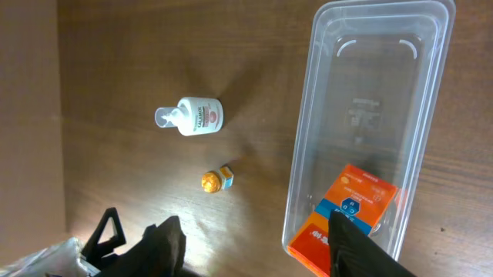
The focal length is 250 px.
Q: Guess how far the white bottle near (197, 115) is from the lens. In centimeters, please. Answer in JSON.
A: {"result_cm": 40.9}
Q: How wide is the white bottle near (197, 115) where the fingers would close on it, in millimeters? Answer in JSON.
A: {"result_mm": 61}
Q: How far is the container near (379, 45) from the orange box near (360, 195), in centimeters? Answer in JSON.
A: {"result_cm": 20.9}
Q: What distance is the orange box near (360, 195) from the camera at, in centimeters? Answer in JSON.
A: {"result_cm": 30.6}
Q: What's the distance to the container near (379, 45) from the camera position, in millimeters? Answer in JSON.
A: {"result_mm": 346}
